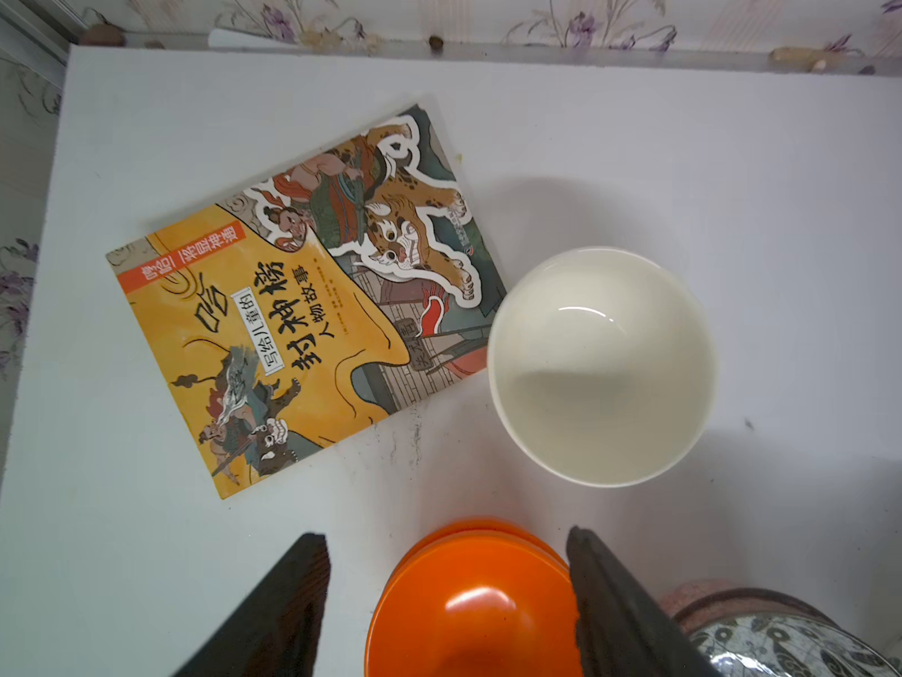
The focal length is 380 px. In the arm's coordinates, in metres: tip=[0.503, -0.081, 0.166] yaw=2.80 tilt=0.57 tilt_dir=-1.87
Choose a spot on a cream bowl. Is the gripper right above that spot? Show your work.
Cream bowl: at (603, 366)
Going straight down, the gripper lands at: (454, 439)
Error right in the image ≈ 0.100 m
Error up in the image ≈ 0.045 m
Image right, in the arm's axes = (cos(yaw), sin(yaw)) = (cos(2.80), sin(2.80)) = (-0.942, 0.335)
Image up, in the arm's axes = (-sin(yaw), cos(yaw)) = (-0.335, -0.942)
Move = error right × image right + error up × image up = 0.100 × (-0.942, 0.335) + 0.045 × (-0.335, -0.942) = (-0.109, -0.009) m
Goal = tip + move = (0.503, -0.081) + (-0.109, -0.009) = (0.394, -0.090) m
Distance to move = √((-0.109)² + (-0.009)²) = 0.109 m
Lined up (within 0.02 m)? 0.109 ≥ 0.02, so no
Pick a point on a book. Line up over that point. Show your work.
Book: at (295, 305)
Going straight down, the gripper lands at: (454, 439)
Error right in the image ≈ -0.106 m
Error up in the image ≈ 0.084 m
Image right, in the arm's axes = (cos(yaw), sin(yaw)) = (cos(2.80), sin(2.80)) = (-0.942, 0.335)
Image up, in the arm's axes = (-sin(yaw), cos(yaw)) = (-0.335, -0.942)
Move = error right × image right + error up × image up = -0.106 × (-0.942, 0.335) + 0.084 × (-0.335, -0.942) = (0.072, -0.115) m
Goal = tip + move = (0.503, -0.081) + (0.072, -0.115) = (0.575, -0.196) m
Distance to move = √(0.072² + (-0.115)²) = 0.136 m
Lined up before the move (within 0.02 m)? 0.136 ≥ 0.02, so no
